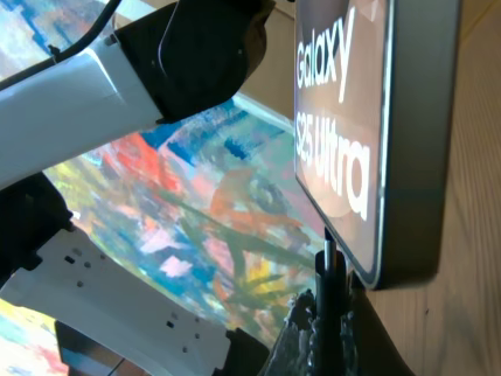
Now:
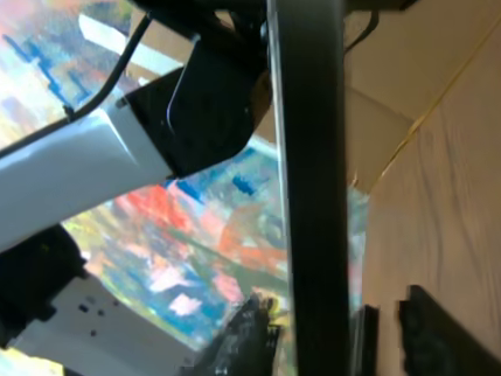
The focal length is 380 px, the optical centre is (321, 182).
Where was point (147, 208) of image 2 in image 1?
[138, 169]
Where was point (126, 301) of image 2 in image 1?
[117, 261]
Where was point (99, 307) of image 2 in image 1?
[86, 260]
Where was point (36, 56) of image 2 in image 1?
[19, 4]
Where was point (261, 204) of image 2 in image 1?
[253, 169]
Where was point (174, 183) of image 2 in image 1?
[165, 144]
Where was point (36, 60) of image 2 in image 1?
[19, 8]
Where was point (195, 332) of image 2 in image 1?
[186, 293]
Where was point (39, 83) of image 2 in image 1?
[22, 33]
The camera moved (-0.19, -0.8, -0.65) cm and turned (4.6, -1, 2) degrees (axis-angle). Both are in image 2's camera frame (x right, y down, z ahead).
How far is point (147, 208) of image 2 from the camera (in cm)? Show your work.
Same point in image 1: (138, 169)
Lens distortion: small
Corrected for the turn = (138, 169) rotated by (-4.6, 1, -2) degrees = (146, 206)
Shift in y = 206 - 208 = -2 px, too small to triangulate
Estimated depth ≈ 107.2 cm
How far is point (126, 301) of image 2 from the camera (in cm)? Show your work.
Same point in image 1: (117, 261)
Lens distortion: small
Corrected for the turn = (117, 261) rotated by (-4.6, 1, -2) degrees = (125, 300)
Shift in x = 125 - 126 = -1 px, too small to triangulate
Estimated depth ≈ 135.4 cm
